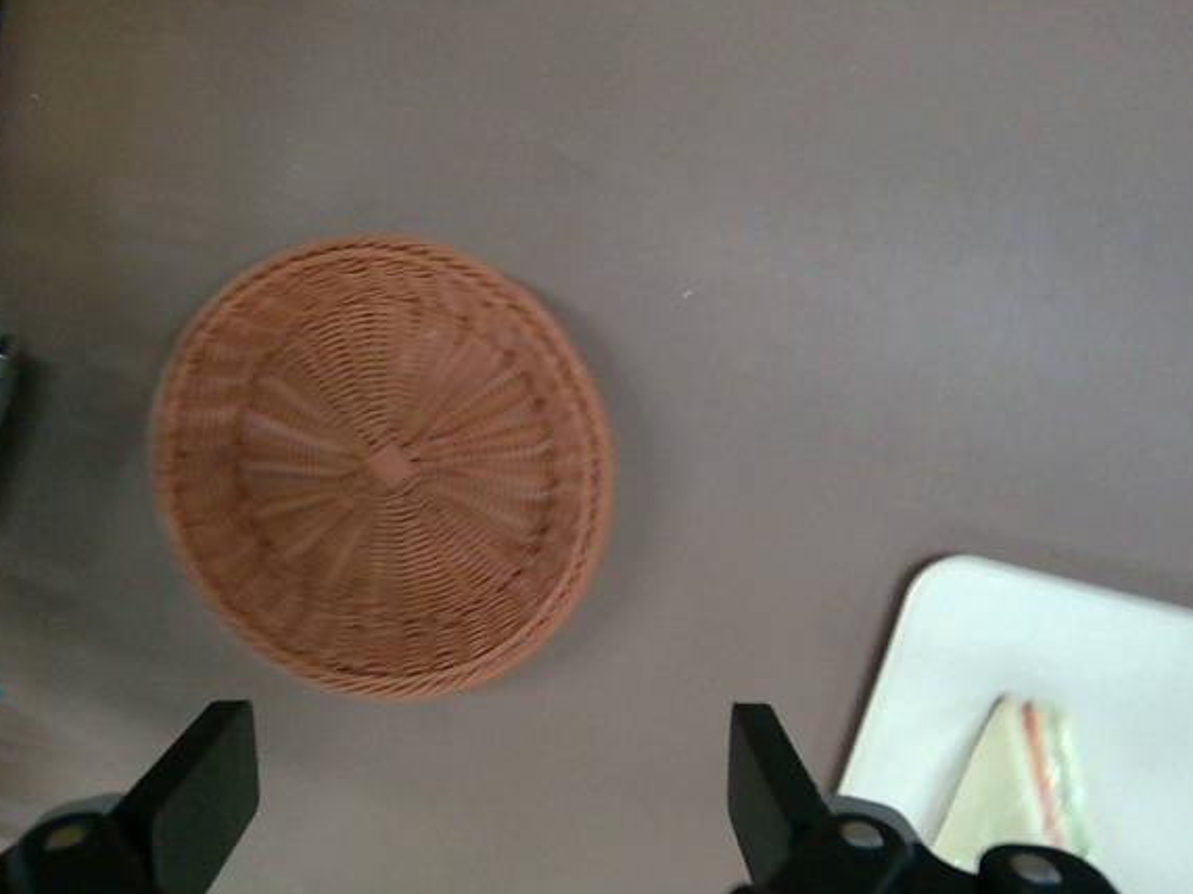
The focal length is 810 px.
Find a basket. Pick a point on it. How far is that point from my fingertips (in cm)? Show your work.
Where the fingertips would meet: pixel (499, 715), depth: about 16.3 cm
Basket: pixel (383, 477), depth: about 54.0 cm
Forward = object depth - fingertip depth = 54.0 - 16.3 = 37.7 cm
Right of the fingertips: about -10.5 cm
Down from the fingertips: about -3.8 cm
Distance = sqrt(forward^2 + right^2 + down^2) = sqrt(37.7^2 + (-10.5)^2 + (-3.8)^2) = 39.3 cm
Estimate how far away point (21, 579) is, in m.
0.60
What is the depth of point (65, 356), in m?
0.56
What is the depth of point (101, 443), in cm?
57.1
